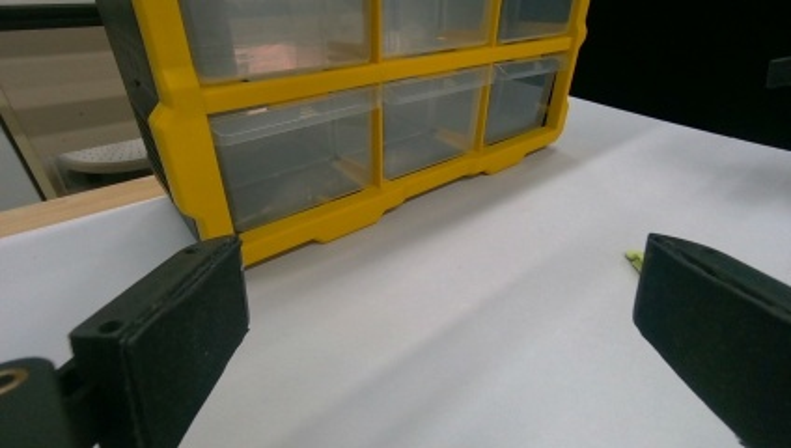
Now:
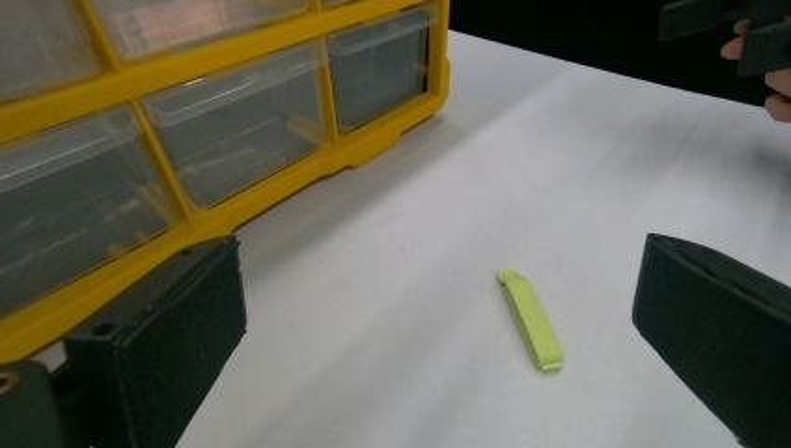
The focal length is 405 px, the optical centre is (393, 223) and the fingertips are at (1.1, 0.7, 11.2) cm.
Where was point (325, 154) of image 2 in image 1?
[472, 156]
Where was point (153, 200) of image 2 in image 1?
[345, 170]
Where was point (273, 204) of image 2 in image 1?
[432, 188]
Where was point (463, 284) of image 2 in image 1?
[597, 257]
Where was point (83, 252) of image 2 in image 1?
[301, 196]
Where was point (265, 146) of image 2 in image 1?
[420, 149]
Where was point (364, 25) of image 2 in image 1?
[516, 61]
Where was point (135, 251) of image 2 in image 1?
[334, 202]
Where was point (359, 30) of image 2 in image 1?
[512, 64]
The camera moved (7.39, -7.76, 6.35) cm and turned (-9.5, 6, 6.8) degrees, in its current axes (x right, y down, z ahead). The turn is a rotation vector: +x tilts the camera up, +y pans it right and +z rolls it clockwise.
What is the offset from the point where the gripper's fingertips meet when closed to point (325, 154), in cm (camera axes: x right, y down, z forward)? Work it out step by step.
Same point in image 1: (472, 156)
Lens distortion: small
Corrected for the turn = (472, 156) rotated by (9.5, -6, -6.8) degrees = (418, 79)
Disparity in x = 418 - 325 = 93 px
Pixels from centre = 418 - 393 = 25 px
Depth = (focal length · move right - pixels from centre · move ahead) / disparity = (405 · 7.39 - 25 · 6.35) / 93 = (2992.95 - 158.75) / 93 = 2834.2 / 93 = 30.5 cm
Right of the camera = (x - centre x) · depth / focal length = (325 - 393) · 30.5 / 405 = -5.1 cm
Down from the camera = (y - centre y) · depth / focal length = (154 - 223) · 30.5 / 405 = -5.2 cm
From the fingertips = (right, down, depth) - fingertips = (-5.1, -5.2, 30.5) - (1.1, 0.7, 11.2) = (-6.2, -5.9, 19.3) cm
Would closing now pinch that exact spot? no
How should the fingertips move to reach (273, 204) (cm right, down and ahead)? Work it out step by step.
Same point in image 1: (432, 188)
Lens distortion: small
Corrected for the turn = (432, 188) rotated by (9.5, -6, -6.8) degrees = (381, 117)
Disparity in x = 381 - 273 = 108 px
Pixels from centre = 381 - 393 = -12 px
Depth = (focal length · move right - pixels from centre · move ahead) / disparity = (405 · 7.39 - (-12) · 6.35) / 108 = (2992.95 - (-76.2)) / 108 = 3069.15 / 108 = 28.4 cm
Right of the camera = (x - centre x) · depth / focal length = (273 - 393) · 28.4 / 405 = -8.4 cm
Down from the camera = (y - centre y) · depth / focal length = (204 - 223) · 28.4 / 405 = -1.3 cm
From the fingertips = (right, down, depth) - fingertips = (-8.4, -1.3, 28.4) - (1.1, 0.7, 11.2) = (-9.5, -2.0, 17.2) cm
Would closing now pinch that exact spot? no
